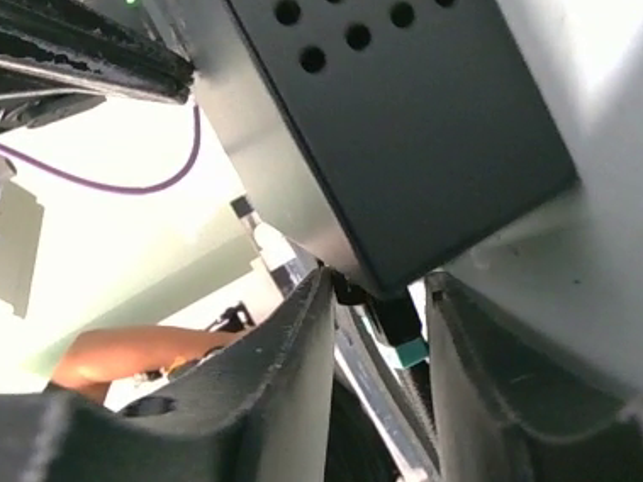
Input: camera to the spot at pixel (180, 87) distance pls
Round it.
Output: 7 inches.
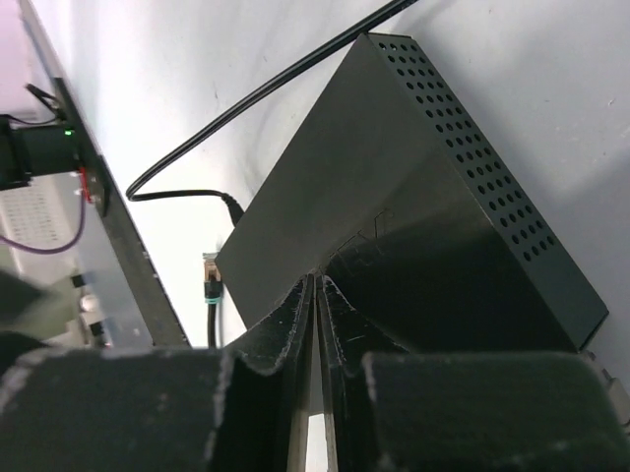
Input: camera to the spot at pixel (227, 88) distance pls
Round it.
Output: 8 inches.
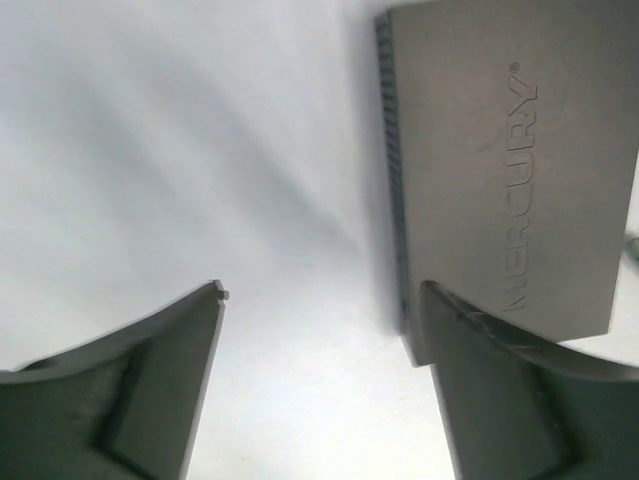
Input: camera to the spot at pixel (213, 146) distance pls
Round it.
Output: 7 inches.
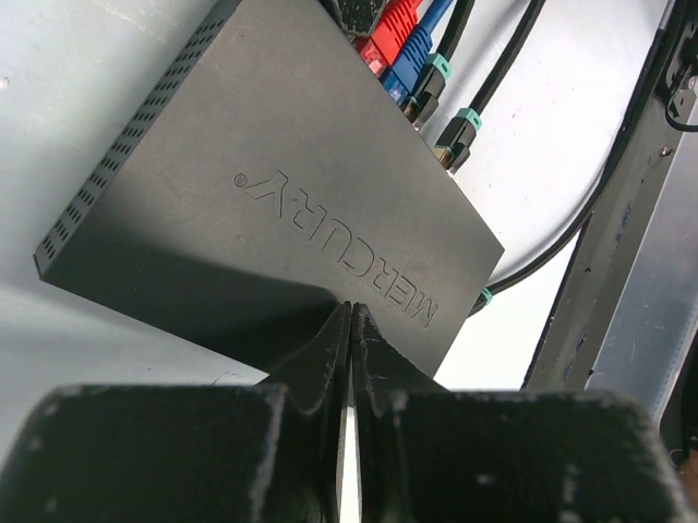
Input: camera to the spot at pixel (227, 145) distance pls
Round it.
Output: 4 inches.
